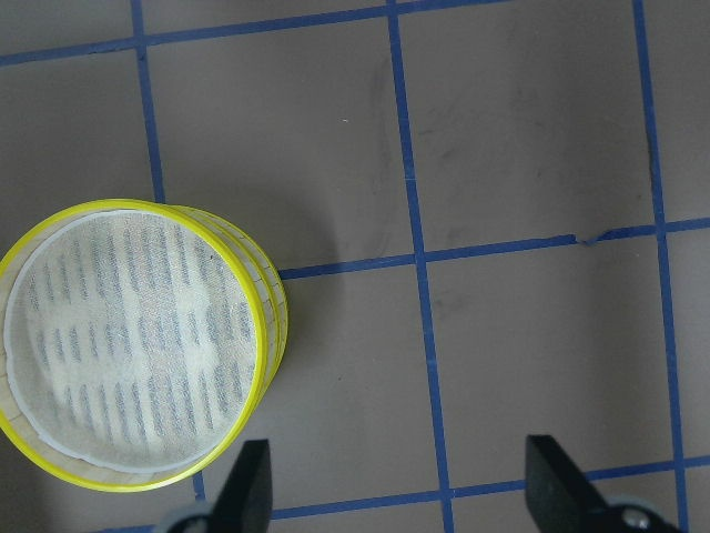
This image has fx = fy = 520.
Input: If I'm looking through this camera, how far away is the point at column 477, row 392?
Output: 51.0 centimeters
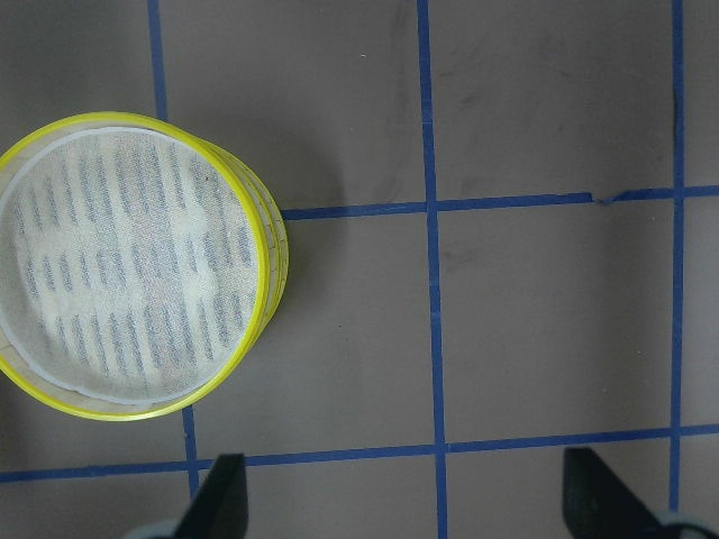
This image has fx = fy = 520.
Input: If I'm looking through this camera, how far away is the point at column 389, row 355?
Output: 50.5 centimeters
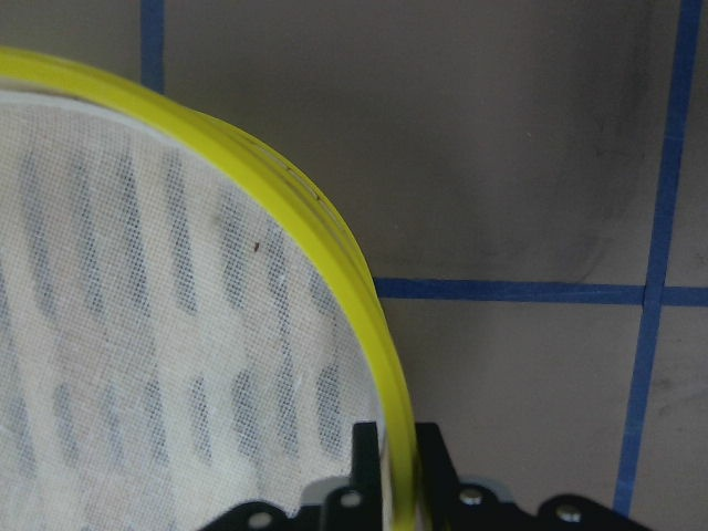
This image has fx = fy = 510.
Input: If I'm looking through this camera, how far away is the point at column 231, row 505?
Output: 17.2 centimeters
